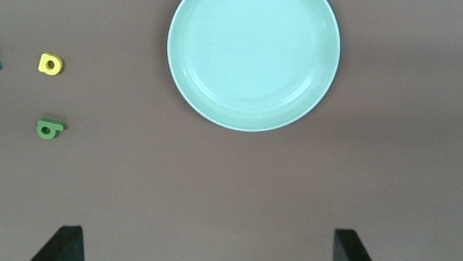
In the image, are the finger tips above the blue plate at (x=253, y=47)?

nope

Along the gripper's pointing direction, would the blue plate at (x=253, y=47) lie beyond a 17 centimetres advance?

yep

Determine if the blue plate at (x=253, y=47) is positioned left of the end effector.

nope

